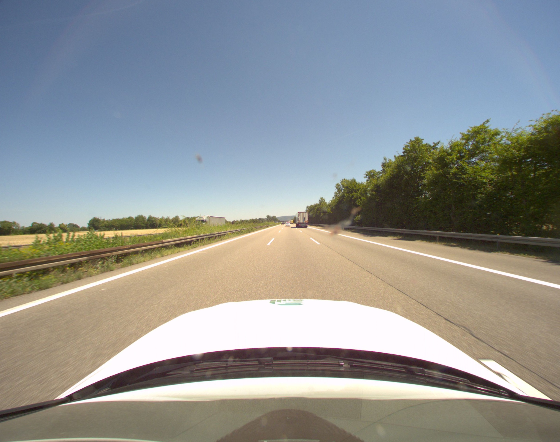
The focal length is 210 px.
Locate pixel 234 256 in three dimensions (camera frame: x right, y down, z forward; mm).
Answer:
(-2212, 1636, 9353)

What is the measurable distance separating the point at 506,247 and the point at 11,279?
19.7 meters

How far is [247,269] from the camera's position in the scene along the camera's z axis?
6.74 meters

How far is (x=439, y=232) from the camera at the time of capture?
45.5 ft

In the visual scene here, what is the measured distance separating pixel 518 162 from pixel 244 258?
14860 millimetres

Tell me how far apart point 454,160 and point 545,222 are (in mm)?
6239

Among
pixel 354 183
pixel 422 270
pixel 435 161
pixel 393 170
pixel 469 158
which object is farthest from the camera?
pixel 354 183

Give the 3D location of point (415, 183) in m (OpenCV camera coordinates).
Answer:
(13.10, -3.53, 20.94)

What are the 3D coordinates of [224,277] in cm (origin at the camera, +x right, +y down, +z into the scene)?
(-162, 157, 571)

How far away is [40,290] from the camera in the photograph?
4935 mm

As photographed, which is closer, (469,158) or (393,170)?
(469,158)

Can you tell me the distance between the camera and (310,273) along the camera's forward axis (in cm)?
613

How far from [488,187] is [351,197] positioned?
25014mm

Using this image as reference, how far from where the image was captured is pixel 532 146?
9.85m

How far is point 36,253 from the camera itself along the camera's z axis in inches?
241

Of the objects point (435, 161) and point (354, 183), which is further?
point (354, 183)

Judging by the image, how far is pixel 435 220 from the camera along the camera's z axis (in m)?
16.9

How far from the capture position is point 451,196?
15.7 metres

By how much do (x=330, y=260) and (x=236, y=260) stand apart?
3739 millimetres

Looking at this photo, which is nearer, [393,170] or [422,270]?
[422,270]

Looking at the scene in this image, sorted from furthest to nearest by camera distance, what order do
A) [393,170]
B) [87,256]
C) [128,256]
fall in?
[393,170], [128,256], [87,256]

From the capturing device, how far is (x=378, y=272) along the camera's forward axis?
20.0 ft

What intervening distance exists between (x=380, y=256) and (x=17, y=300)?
414 inches
